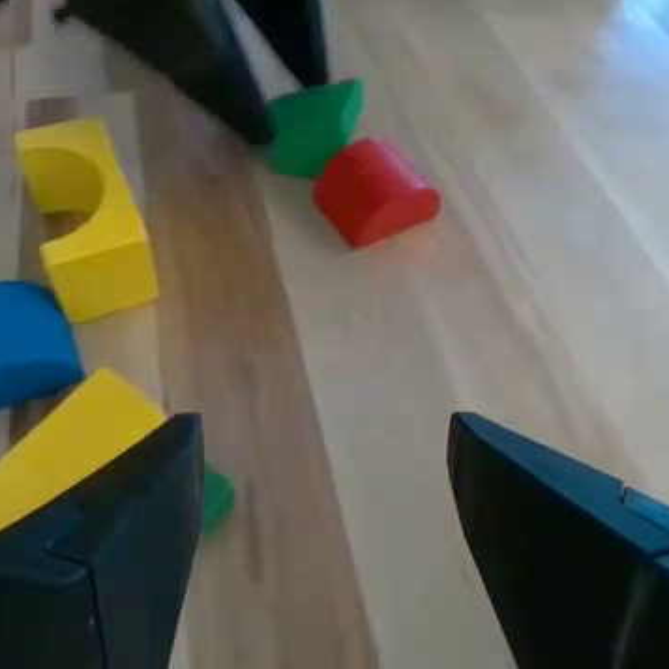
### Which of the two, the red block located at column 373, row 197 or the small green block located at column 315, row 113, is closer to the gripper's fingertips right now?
The red block

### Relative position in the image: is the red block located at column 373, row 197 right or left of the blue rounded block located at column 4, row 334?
Right

